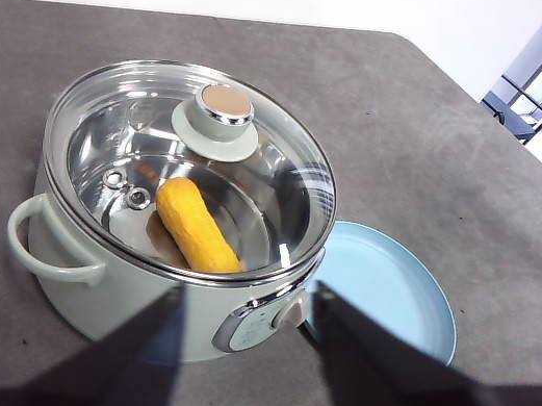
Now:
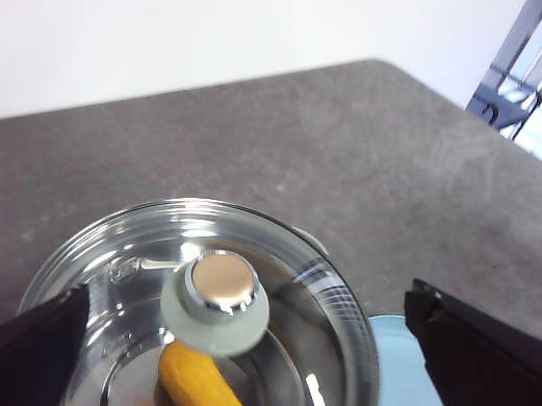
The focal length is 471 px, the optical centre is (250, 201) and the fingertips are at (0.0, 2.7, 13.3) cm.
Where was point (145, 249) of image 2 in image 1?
[160, 108]
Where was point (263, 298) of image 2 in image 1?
[253, 130]
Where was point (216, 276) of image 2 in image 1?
[221, 99]
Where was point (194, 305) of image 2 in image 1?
[200, 115]
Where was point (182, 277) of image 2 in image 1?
[193, 101]
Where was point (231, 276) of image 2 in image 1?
[233, 103]
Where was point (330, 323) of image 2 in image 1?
[305, 190]
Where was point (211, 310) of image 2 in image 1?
[213, 119]
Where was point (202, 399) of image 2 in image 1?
[188, 217]
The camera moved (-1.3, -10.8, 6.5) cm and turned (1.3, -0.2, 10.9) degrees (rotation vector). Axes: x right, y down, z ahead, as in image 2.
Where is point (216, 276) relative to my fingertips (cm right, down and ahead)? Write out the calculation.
Match in image 1: (221, 99)
Lens distortion: small
With the camera's turn undone = (221, 99) rotated by (-1.3, 0.2, -10.9) degrees = (205, 117)
Parallax in y = 117 - 276 = -159 px
Pixels from centre = 117 - 201 = -84 px
Depth = (focal length · move down - pixels from centre · move ahead) / parallax = (471 · (-10.8) - (-84) · 6.5) / (-159) = (-5086.8 - (-546)) / (-159) = -4540.8 / (-159) = 28.6 cm
Right of the camera = (x - centre x) · depth / focal length = (216 - 250) · 28.6 / 471 = -2.1 cm
Down from the camera = (y - centre y) · depth / focal length = (276 - 201) · 28.6 / 471 = 4.6 cm
From the fingertips = (right, down, depth) - fingertips = (-2.1, 4.6, 28.6) - (0.0, 2.7, 13.3) = (-2.1, 1.9, 15.3) cm
Between the fingers? no
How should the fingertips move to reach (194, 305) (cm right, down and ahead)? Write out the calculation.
Match in image 1: (200, 115)
Lens distortion: small
With the camera's turn undone = (200, 115) rotated by (-1.3, 0.2, -10.9) degrees = (188, 137)
Parallax in y = 137 - 305 = -168 px
Pixels from centre = 137 - 201 = -64 px
Depth = (focal length · move down - pixels from centre · move ahead) / parallax = (471 · (-10.8) - (-64) · 6.5) / (-168) = (-5086.8 - (-416)) / (-168) = -4670.8 / (-168) = 27.8 cm
Right of the camera = (x - centre x) · depth / focal length = (194 - 250) · 27.8 / 471 = -3.3 cm
Down from the camera = (y - centre y) · depth / focal length = (305 - 201) · 27.8 / 471 = 6.1 cm
From the fingertips = (right, down, depth) - fingertips = (-3.3, 6.1, 27.8) - (0.0, 2.7, 13.3) = (-3.3, 3.4, 14.5) cm
Between the fingers? no
